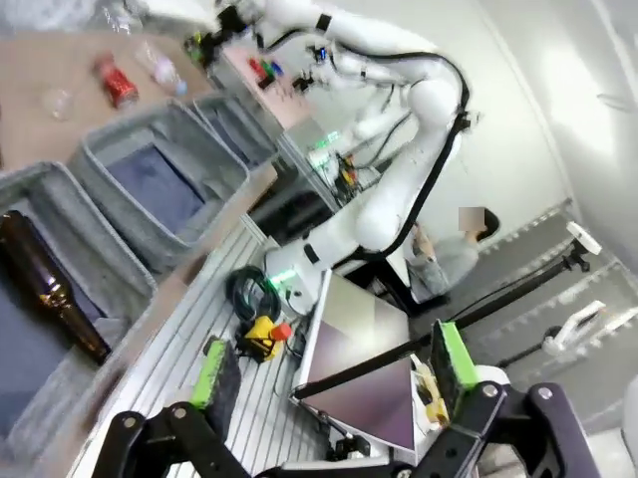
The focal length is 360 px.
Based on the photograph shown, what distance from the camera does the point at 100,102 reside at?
1.826 ft

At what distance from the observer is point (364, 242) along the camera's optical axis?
2.915ft

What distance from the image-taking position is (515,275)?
129.32 inches

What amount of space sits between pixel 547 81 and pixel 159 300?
10.677ft

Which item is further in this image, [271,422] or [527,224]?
[527,224]

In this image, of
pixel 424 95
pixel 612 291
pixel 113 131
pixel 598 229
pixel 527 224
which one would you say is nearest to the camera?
pixel 113 131

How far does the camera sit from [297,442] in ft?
2.443

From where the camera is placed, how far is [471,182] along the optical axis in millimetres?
3458

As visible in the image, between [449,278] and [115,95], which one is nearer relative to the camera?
[115,95]

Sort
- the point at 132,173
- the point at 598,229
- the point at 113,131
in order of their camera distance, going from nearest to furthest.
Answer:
1. the point at 113,131
2. the point at 132,173
3. the point at 598,229

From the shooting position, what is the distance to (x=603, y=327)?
225.6cm

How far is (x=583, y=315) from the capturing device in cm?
112.8

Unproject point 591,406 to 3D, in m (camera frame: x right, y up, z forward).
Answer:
(2.065, -1.230, 1.968)

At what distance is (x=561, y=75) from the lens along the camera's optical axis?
214.7 centimetres

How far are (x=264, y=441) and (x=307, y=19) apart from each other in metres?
0.923

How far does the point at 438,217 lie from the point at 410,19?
2.040 m

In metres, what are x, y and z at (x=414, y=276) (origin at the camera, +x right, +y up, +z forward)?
(0.702, -0.234, 2.595)

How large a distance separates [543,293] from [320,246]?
9.441 ft

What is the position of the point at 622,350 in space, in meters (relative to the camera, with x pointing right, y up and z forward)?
(2.422, -0.842, 2.049)

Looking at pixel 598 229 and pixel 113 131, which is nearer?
pixel 113 131

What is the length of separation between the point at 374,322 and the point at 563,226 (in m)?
3.236

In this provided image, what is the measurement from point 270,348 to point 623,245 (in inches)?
130.06

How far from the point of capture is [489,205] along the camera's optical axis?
139.86 inches
